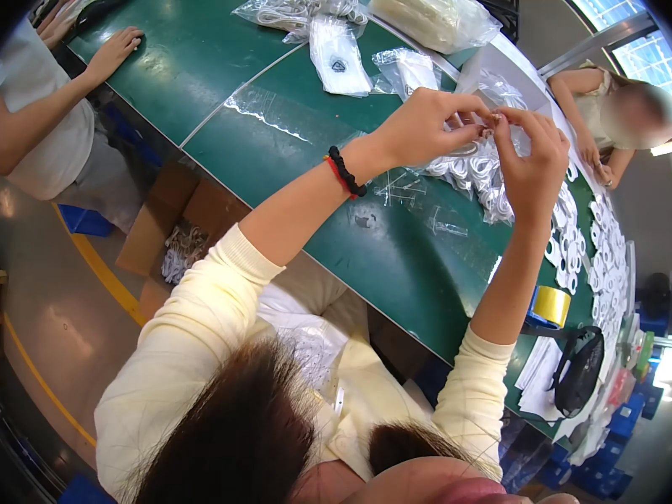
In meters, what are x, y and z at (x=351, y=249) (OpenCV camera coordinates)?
(0.021, -0.004, 0.336)

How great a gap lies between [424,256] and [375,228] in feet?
0.284

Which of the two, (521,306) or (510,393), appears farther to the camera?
(510,393)

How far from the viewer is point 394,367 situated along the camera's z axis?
1.166m

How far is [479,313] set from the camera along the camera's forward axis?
1.009 feet

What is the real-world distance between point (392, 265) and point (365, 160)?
6.53 inches

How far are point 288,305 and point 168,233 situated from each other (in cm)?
62.4

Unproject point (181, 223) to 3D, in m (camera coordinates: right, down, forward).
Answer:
(-0.607, -0.115, 0.882)

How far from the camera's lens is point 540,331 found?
1.312ft

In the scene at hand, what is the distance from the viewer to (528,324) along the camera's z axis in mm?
391

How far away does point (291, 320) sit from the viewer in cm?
47.5

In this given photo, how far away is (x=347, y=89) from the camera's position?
1.096ft

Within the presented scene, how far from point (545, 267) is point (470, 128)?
41.9 centimetres

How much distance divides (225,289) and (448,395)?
30.6 cm

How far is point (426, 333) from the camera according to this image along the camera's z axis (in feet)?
1.159

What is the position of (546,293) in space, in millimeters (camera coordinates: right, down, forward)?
(359, 68, 328)

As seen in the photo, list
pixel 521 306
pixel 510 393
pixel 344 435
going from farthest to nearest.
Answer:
pixel 510 393 > pixel 521 306 > pixel 344 435

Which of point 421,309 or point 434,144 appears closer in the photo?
point 434,144

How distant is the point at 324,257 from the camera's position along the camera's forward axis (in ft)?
1.085

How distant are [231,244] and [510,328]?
35.8 centimetres

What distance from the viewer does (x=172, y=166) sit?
0.676 metres

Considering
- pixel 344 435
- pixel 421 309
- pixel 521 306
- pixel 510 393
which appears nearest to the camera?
pixel 344 435

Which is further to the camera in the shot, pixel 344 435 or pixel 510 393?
pixel 510 393
